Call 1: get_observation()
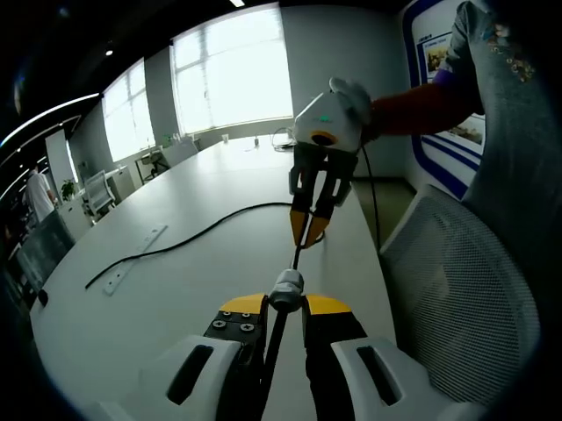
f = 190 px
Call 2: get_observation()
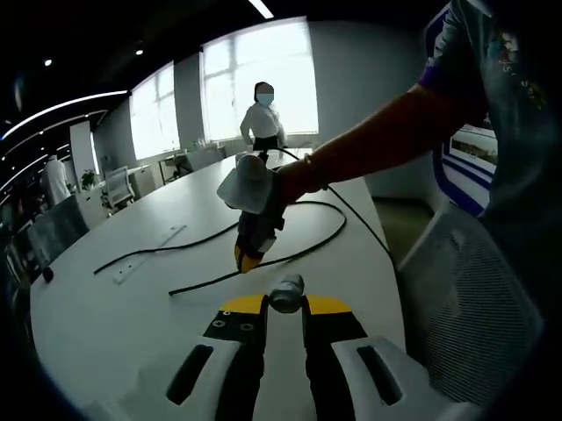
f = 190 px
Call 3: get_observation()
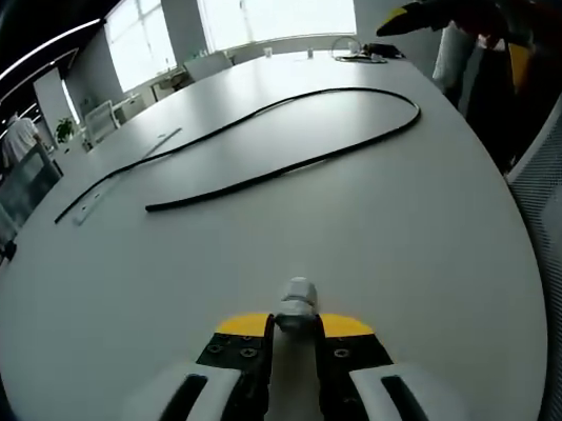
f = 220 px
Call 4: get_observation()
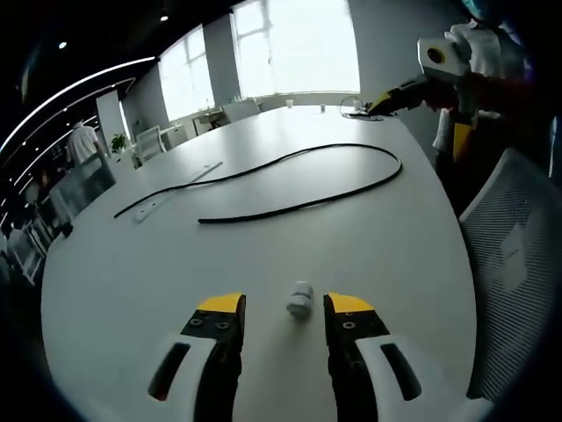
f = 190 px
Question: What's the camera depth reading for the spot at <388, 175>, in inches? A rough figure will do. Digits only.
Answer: 14

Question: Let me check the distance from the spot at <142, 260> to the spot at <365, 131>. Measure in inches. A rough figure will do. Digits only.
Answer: 33

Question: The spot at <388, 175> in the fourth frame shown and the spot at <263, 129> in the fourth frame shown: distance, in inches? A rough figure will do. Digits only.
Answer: 26

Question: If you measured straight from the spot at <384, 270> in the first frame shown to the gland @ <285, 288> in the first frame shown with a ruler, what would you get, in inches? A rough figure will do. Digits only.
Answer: 11

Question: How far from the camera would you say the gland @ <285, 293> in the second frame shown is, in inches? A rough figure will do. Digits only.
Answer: 4

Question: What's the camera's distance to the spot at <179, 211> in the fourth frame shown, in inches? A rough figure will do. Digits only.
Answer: 13

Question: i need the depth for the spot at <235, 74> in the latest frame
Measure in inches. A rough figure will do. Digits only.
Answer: 97

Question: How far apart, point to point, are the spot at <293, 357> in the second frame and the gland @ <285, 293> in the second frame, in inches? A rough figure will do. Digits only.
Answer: 6

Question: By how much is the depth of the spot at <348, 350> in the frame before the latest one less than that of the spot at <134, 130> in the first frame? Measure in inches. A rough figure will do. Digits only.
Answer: 105

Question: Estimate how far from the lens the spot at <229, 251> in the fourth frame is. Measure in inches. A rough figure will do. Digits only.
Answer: 9

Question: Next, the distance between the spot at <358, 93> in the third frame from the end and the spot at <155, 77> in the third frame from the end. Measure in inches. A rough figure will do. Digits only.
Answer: 171

